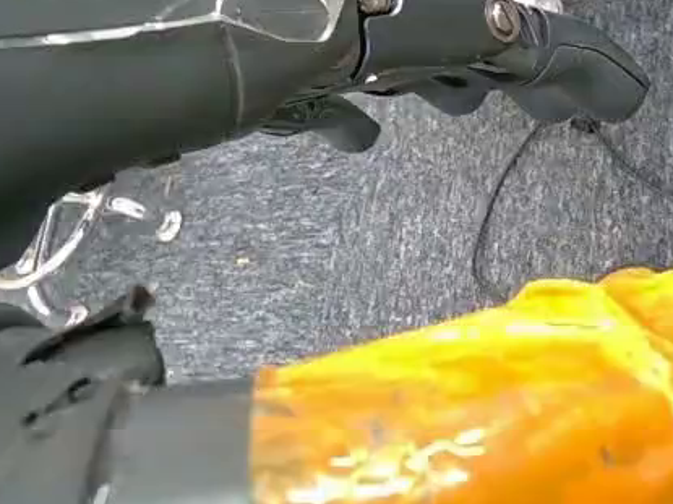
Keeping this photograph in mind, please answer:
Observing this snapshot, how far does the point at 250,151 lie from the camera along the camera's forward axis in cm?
96.5

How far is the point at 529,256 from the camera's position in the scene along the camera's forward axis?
0.68 m

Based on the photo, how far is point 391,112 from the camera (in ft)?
2.81

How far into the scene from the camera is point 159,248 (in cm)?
99.1

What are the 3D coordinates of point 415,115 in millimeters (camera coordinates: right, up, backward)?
(96, 160, -833)

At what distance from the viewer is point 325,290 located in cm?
81.6

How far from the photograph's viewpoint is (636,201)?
636 mm

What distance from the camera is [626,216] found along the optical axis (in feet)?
2.09

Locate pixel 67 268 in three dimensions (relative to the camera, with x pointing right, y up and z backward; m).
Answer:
(-0.377, -0.025, -1.080)

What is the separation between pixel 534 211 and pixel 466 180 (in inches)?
3.70

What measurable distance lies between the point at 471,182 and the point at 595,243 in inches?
6.47

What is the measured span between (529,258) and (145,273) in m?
0.54

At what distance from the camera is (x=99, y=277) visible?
1.03m

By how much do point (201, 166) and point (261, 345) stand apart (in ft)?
0.97

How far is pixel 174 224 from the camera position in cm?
99.2

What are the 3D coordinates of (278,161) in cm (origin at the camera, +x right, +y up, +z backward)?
(-7.0, 11.5, -93.1)

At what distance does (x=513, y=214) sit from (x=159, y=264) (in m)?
0.49

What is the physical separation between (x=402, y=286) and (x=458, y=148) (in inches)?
6.59
